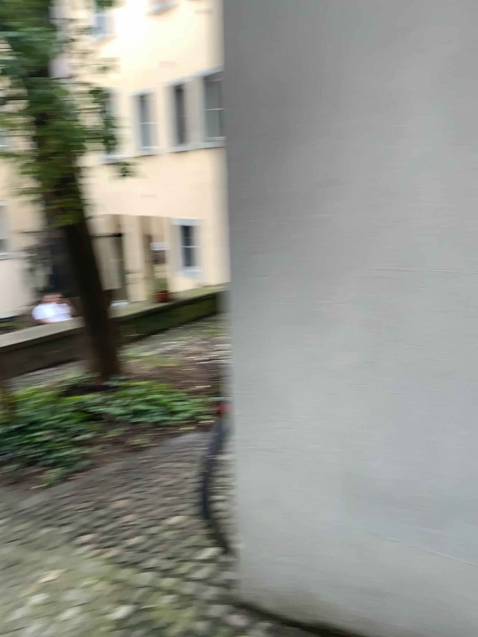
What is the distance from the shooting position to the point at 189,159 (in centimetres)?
169

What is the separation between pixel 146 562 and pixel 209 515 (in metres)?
0.61

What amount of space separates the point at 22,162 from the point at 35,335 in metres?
1.69

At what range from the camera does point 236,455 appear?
6.10ft

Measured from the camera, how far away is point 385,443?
1.58 metres

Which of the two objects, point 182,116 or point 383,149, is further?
point 182,116

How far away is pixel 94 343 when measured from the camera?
493 cm

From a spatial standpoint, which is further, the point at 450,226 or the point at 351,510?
the point at 351,510

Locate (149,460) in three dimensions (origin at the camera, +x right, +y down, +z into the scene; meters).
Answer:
(-0.59, 1.00, 3.56)

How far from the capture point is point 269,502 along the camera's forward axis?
1839 millimetres

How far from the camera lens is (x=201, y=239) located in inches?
67.8

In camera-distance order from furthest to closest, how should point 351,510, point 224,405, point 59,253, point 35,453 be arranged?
1. point 59,253
2. point 35,453
3. point 224,405
4. point 351,510

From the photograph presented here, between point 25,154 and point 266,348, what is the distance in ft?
8.40

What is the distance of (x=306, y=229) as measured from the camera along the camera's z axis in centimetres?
155

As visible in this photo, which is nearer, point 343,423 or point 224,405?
point 343,423

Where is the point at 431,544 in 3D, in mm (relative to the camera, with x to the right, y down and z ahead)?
(572, 694, 1579)

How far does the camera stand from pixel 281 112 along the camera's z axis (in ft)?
4.94

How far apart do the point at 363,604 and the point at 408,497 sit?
1.47ft

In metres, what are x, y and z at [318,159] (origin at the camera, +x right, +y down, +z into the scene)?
(0.23, -0.43, 1.49)

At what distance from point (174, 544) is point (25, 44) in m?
2.55

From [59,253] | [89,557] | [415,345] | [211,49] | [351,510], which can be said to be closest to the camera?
[415,345]

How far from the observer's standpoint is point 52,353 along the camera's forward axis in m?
4.80

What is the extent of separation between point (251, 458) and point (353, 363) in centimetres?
53
